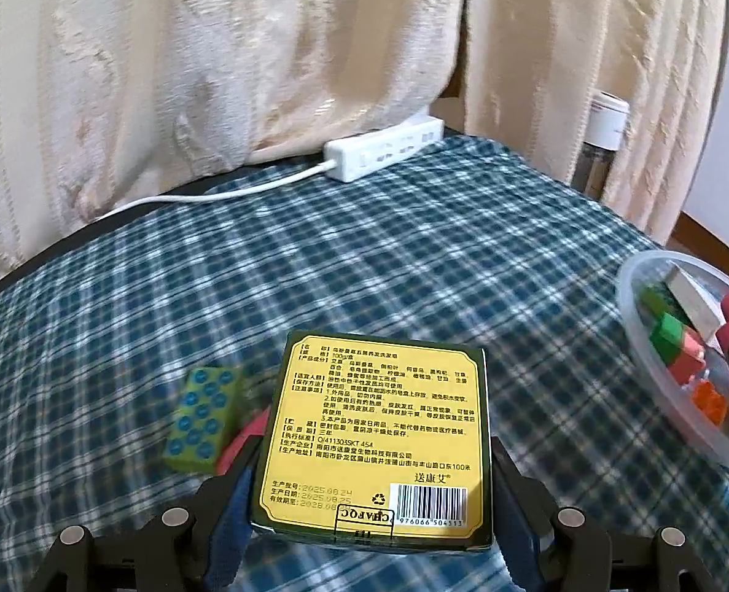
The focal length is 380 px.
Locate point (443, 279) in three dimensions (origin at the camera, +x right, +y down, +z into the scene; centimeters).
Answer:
(5.9, -1.3, 27.9)

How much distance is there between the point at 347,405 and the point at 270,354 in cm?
13.5

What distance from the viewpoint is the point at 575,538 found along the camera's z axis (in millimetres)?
59

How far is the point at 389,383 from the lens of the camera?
110mm

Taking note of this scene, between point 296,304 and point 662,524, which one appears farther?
point 296,304

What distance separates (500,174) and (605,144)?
31.3 centimetres

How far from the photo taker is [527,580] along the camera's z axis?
59 millimetres

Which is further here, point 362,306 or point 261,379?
point 362,306

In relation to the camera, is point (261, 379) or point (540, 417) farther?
point (261, 379)

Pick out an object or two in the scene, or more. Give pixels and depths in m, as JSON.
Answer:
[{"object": "yellow printed back label", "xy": [380, 435], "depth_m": 0.098}, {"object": "blue-and-white plaid tablecloth", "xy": [401, 245], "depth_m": 0.313}, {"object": "white power strip", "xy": [383, 147], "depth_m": 0.422}]

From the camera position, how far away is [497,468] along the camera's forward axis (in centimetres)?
9.1

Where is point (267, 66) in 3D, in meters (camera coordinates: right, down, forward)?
(-0.103, -0.250, 0.345)

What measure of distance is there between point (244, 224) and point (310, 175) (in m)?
0.116

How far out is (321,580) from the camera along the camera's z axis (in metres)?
0.130

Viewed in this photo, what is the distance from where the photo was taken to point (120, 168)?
1.148 feet

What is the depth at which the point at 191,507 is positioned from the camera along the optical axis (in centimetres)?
7.2

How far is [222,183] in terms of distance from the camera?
1.364 feet

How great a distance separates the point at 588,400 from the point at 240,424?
0.205 metres
